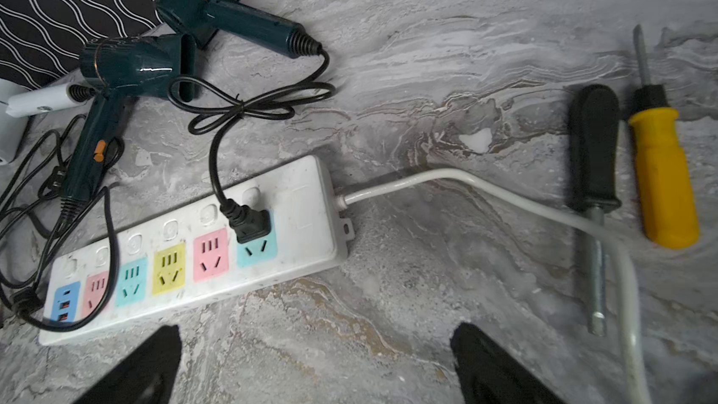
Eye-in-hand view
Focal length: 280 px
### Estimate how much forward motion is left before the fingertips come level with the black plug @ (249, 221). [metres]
About 0.103m along the axis.

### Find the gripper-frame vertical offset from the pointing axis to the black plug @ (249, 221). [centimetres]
Move 2.5cm down.

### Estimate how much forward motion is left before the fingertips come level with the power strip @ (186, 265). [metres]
About 0.115m along the axis.

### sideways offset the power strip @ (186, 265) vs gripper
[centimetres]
11.4cm to the left or so.

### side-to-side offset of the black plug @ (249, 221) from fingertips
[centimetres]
Something like 5.5cm to the left.

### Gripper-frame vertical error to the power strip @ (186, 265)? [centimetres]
It's 7.3cm down in the gripper's frame.

